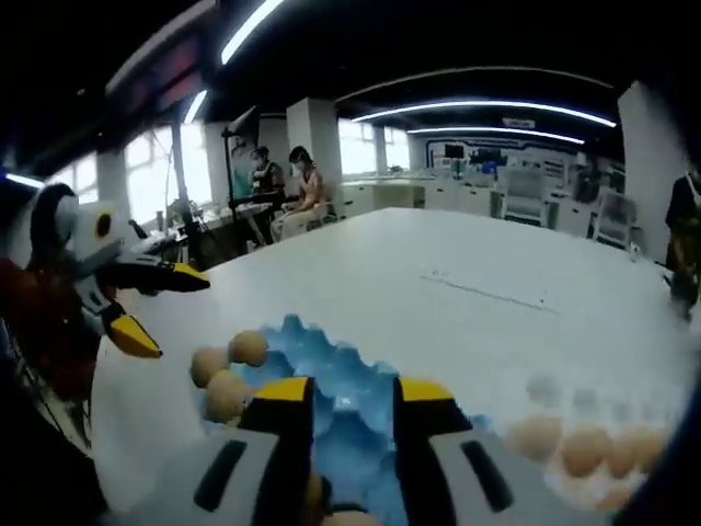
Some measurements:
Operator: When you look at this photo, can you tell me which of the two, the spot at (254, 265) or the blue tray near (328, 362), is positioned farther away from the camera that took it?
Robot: The spot at (254, 265)
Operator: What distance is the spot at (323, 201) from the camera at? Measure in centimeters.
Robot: 218.4 centimeters
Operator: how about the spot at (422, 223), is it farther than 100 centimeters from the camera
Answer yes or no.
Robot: No
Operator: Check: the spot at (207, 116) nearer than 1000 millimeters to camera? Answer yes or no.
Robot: No
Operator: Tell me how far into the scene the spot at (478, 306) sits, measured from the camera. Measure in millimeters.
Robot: 290 millimeters
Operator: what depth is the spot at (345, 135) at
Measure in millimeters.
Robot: 4923 millimeters
